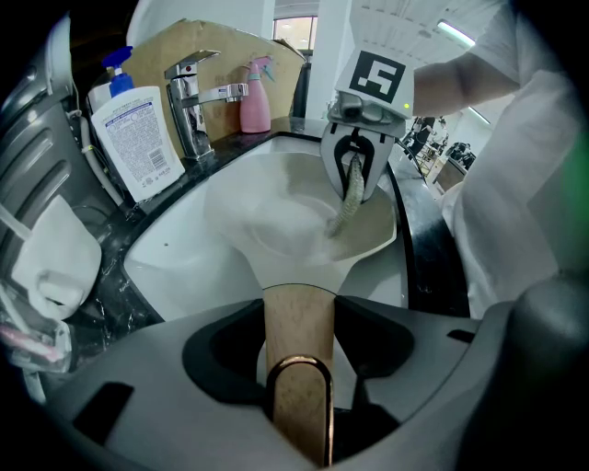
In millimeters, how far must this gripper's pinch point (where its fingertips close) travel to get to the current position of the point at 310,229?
167

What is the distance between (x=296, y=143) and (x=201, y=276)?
0.375 meters

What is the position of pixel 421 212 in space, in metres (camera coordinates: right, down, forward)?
(0.192, -0.032, 0.167)

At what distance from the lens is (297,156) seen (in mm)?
302

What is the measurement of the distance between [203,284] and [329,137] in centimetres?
25.3

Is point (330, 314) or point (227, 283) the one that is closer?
point (330, 314)

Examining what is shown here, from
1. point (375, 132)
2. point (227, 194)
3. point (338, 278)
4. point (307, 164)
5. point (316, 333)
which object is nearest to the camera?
point (316, 333)

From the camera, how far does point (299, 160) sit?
11.93 inches

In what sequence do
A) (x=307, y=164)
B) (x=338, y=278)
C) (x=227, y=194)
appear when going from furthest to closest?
(x=307, y=164)
(x=227, y=194)
(x=338, y=278)

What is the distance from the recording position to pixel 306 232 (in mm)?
259

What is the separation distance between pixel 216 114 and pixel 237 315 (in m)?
0.404

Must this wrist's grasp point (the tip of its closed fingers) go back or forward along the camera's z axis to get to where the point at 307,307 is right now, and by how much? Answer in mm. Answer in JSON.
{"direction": "back", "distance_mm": 26}

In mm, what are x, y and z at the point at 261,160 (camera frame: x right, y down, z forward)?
(-74, -162, 284)

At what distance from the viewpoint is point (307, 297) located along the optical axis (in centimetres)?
9.2

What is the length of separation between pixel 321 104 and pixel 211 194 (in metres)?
1.553

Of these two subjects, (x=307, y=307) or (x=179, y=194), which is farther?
(x=179, y=194)

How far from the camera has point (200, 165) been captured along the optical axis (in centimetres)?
20.1

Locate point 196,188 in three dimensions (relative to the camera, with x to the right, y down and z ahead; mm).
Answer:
(-155, -71, 187)

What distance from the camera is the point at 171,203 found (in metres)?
0.156

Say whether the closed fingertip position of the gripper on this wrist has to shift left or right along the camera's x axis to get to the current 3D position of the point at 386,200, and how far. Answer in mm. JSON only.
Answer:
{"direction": "right", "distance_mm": 142}

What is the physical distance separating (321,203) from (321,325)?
0.878 feet

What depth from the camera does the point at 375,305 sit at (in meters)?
0.061

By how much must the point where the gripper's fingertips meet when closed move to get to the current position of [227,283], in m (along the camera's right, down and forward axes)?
(-0.090, 0.008, 0.044)

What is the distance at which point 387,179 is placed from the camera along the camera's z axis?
0.817 ft

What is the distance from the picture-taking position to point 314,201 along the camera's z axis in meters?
0.309

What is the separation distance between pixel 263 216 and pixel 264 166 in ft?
0.384

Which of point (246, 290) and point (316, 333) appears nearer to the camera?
point (316, 333)
